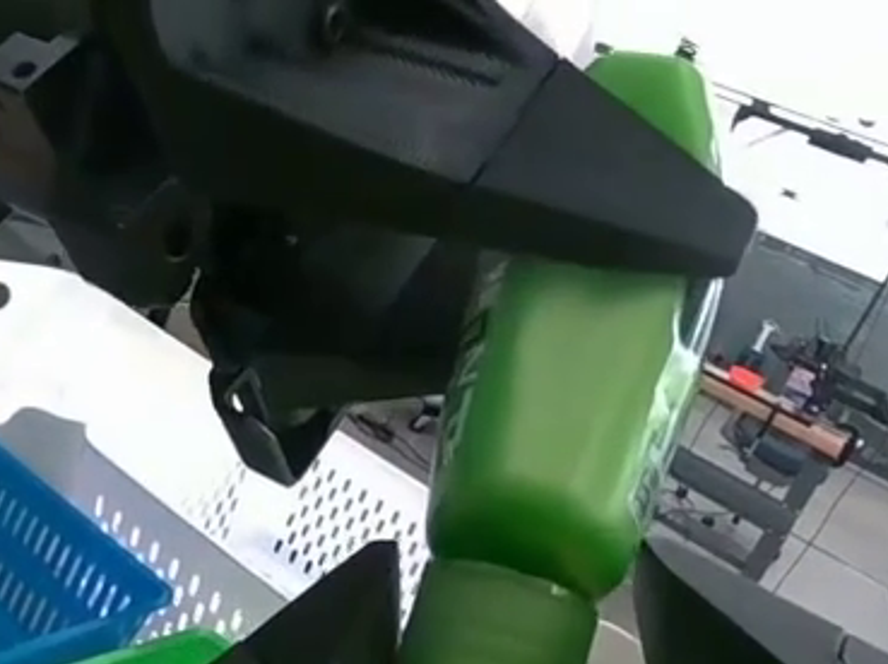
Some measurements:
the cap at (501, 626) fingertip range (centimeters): 1.6
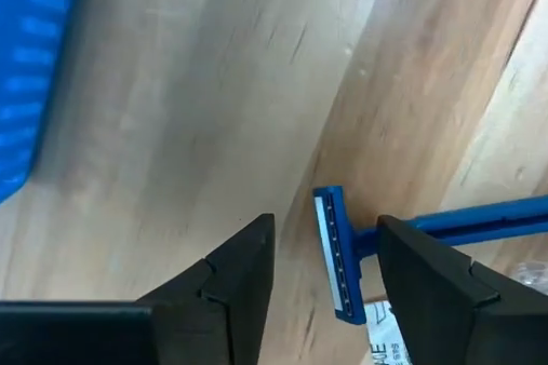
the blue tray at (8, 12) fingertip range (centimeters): 9.5
